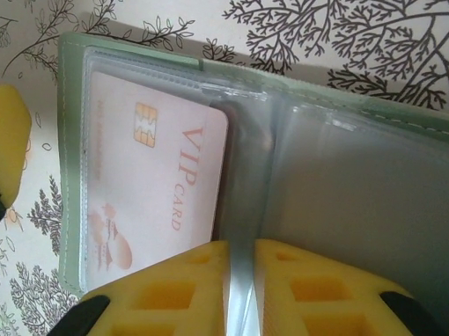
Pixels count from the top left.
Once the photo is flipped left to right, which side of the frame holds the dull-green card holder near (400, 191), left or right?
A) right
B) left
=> B
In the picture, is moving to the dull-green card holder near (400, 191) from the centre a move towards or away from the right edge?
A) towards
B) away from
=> A
